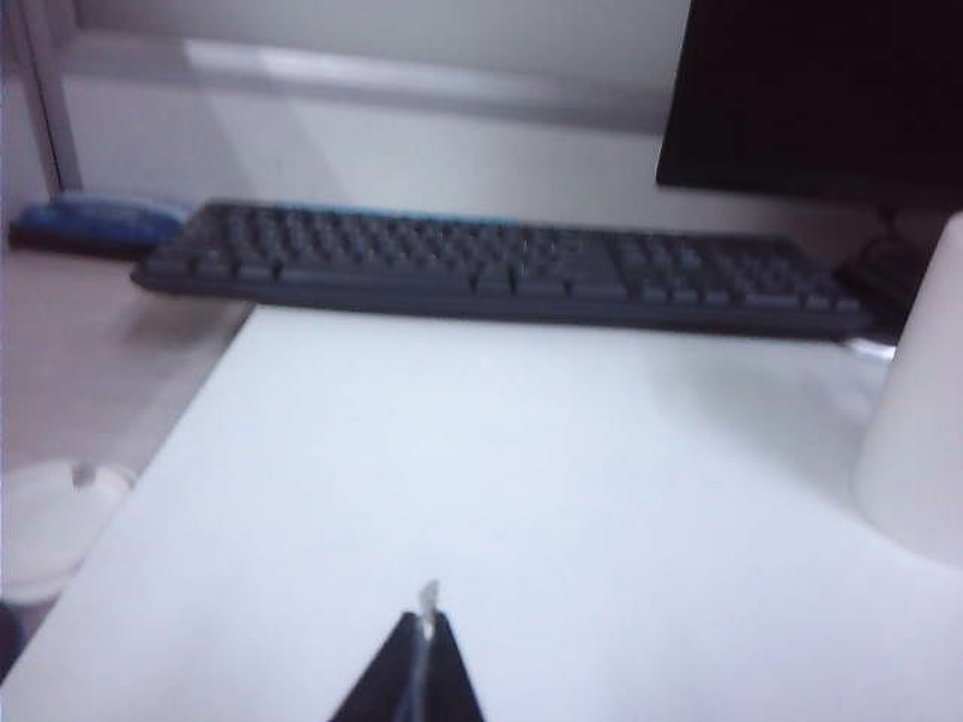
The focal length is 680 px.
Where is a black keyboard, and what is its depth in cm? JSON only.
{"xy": [497, 271], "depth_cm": 42.6}
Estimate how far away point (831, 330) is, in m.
0.423
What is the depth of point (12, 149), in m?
0.544
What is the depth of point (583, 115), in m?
0.578
